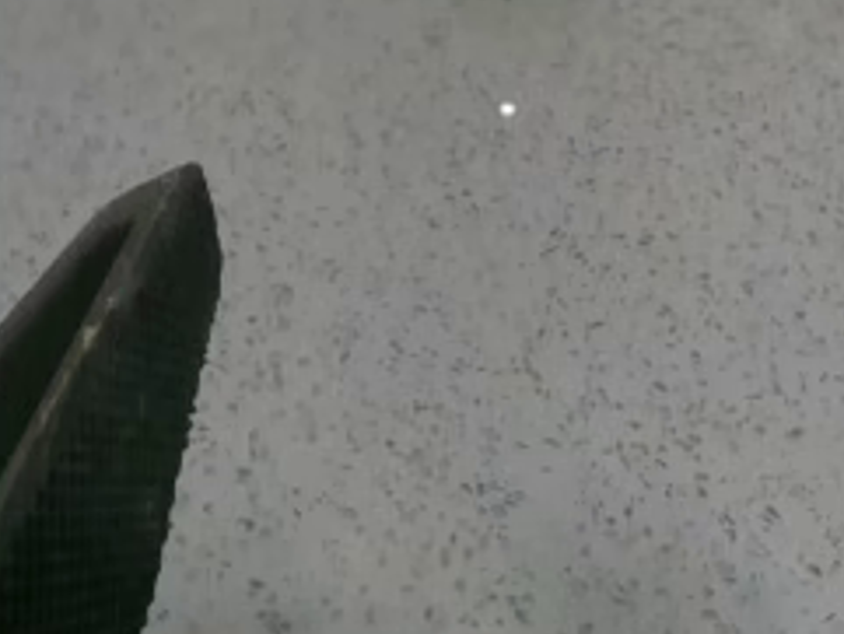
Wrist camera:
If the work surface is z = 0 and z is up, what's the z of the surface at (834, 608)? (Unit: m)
0.000
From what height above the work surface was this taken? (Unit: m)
0.263
